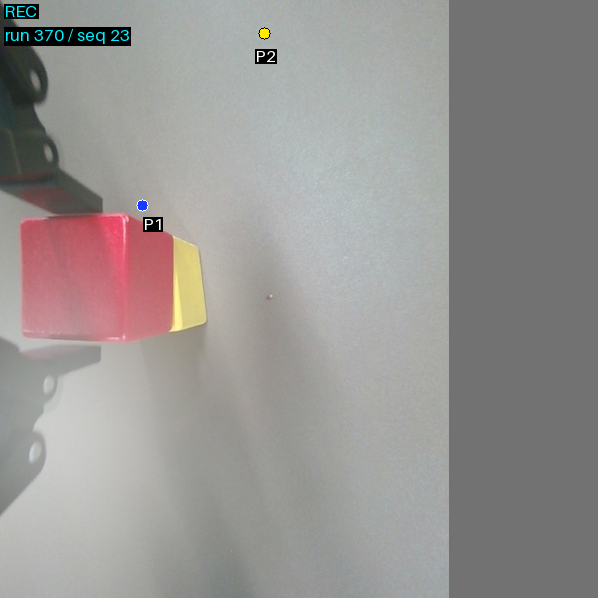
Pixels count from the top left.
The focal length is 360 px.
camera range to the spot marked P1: 9 inches.
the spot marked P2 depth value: 9 inches.
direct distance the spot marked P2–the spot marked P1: 5 inches.
